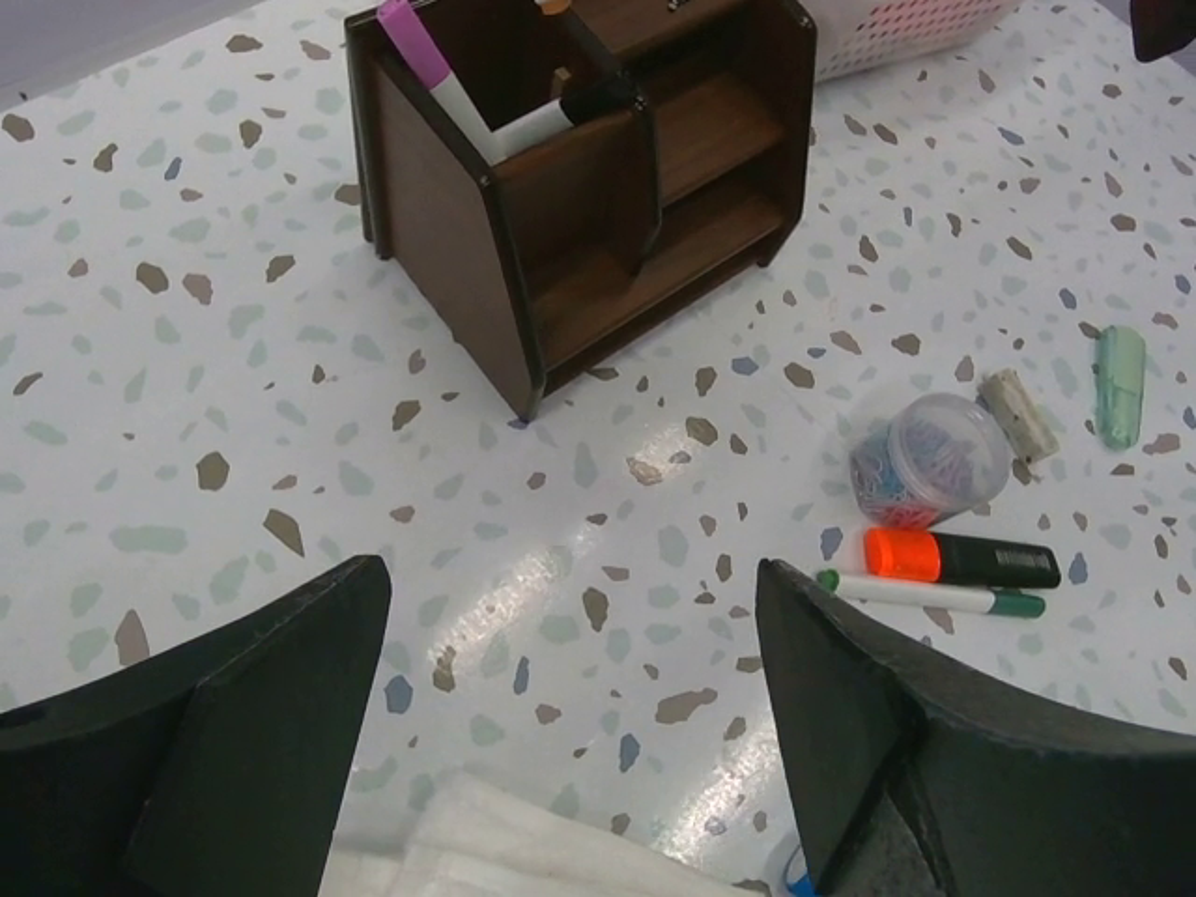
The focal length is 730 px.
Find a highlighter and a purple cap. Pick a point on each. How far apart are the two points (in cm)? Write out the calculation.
Highlighter: pixel (920, 555), depth: about 36.7 cm
Purple cap: pixel (430, 56), depth: about 26.9 cm
Difference in the image plane: about 30.0 cm
Depth difference = 36.7 - 26.9 = 9.8 cm
Distance = sqrt(difference in the image plane^2 + depth difference^2) = sqrt(30.0^2 + 9.8^2) = 31.6 cm
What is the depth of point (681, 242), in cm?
37.7
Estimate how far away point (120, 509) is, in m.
0.322
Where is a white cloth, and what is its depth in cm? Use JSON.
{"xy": [483, 841], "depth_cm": 28.0}
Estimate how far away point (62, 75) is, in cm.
40.5
